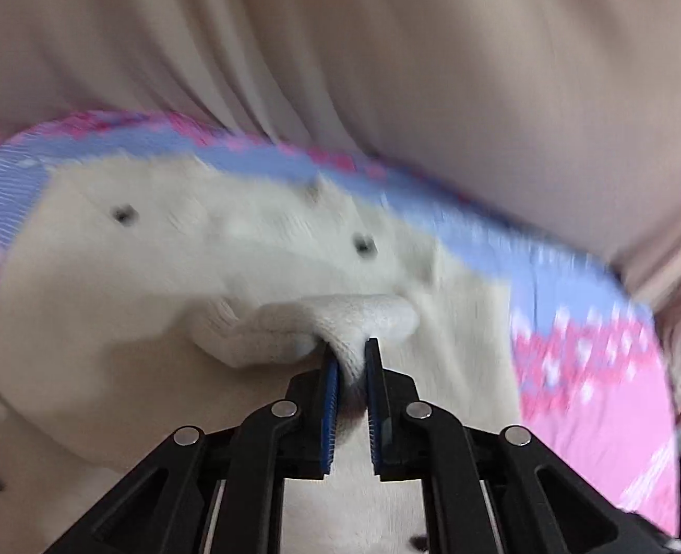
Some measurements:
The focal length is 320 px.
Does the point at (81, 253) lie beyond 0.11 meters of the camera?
Yes
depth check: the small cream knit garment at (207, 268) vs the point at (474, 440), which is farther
The small cream knit garment at (207, 268)
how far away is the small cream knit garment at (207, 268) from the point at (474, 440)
21.5 centimeters
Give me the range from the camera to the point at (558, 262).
40.3 centimeters
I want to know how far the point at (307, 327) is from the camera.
12.3 centimeters
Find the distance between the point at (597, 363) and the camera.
32.4 centimeters
